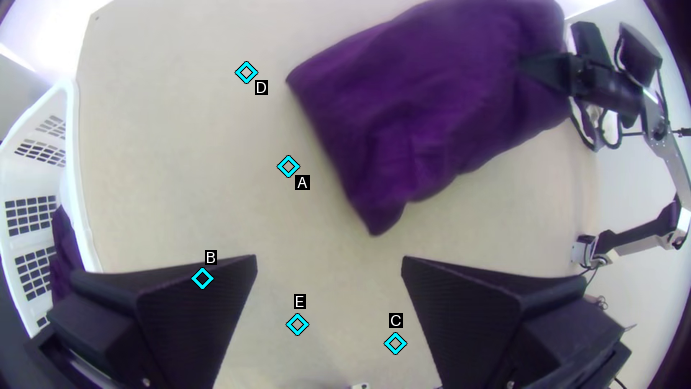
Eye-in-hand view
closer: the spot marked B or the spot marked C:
the spot marked B
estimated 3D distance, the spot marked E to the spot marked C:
13.8cm
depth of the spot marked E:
25.7cm
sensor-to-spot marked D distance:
23.5cm
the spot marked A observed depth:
24.8cm
